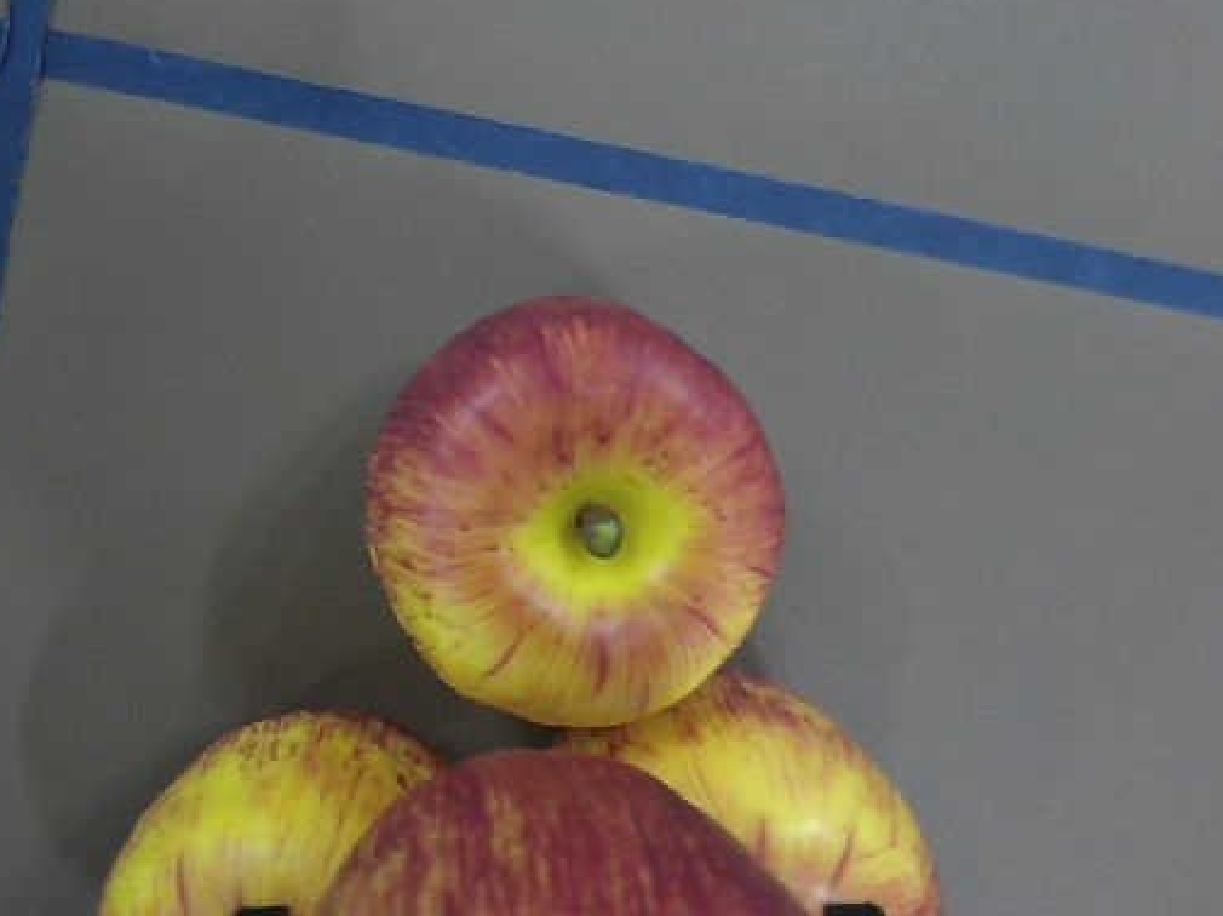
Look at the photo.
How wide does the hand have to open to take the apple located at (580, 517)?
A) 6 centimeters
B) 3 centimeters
A
